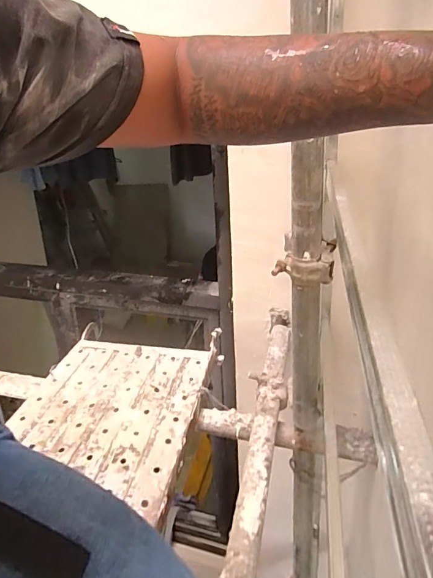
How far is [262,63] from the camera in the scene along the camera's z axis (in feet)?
0.780

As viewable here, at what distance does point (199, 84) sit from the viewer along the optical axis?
25.5 centimetres

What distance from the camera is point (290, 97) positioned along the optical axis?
236mm

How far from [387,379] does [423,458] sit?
0.052 metres

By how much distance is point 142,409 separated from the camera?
3.005 ft

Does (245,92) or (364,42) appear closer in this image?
(364,42)

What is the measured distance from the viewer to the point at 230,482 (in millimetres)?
1585

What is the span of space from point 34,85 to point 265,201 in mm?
755

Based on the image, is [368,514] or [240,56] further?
[368,514]

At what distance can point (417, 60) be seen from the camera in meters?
0.194

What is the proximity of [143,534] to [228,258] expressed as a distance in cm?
71.7

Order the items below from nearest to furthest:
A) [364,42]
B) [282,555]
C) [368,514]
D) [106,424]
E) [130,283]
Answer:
[364,42]
[106,424]
[368,514]
[130,283]
[282,555]

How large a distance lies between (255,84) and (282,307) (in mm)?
837

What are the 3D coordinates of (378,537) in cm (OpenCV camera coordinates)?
(34.0, 48.8, 100.7)

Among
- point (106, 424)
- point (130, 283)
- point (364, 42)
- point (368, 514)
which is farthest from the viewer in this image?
point (130, 283)

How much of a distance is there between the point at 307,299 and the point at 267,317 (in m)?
0.393

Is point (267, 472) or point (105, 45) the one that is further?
point (267, 472)

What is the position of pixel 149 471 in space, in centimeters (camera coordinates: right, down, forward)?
(-12.5, 30.1, 79.6)

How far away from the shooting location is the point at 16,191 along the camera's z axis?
1956 mm

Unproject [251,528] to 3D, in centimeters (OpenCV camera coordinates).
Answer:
(5.0, 34.4, 71.9)

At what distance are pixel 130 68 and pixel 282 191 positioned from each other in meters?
0.669

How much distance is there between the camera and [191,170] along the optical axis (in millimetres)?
1599

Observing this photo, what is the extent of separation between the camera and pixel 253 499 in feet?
2.449
